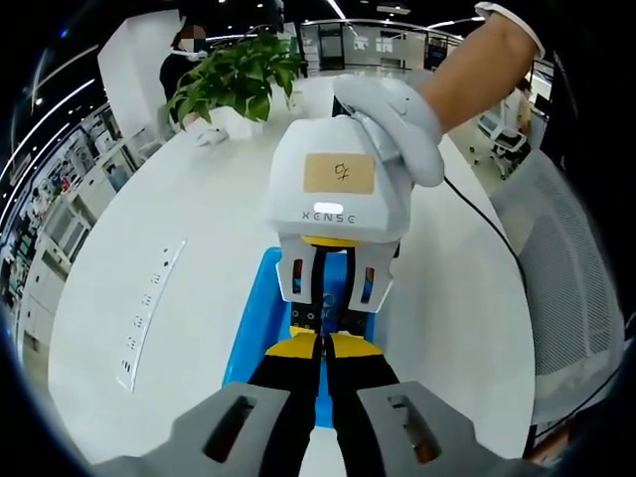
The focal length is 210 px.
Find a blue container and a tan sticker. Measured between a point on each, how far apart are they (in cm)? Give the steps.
Blue container: at (265, 320), depth: about 21.6 cm
Tan sticker: at (330, 173), depth: about 7.3 cm
Difference in the image plane: about 13.1 cm
Depth difference = 21.6 - 7.3 = 14.3 cm
Distance = sqrt(difference in the image plane^2 + depth difference^2) = sqrt(13.1^2 + 14.3^2) = 19.4 cm
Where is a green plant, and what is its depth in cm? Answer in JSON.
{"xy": [235, 77], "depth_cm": 35.6}
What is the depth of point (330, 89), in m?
0.908
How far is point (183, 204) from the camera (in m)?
0.386
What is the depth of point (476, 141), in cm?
201.4
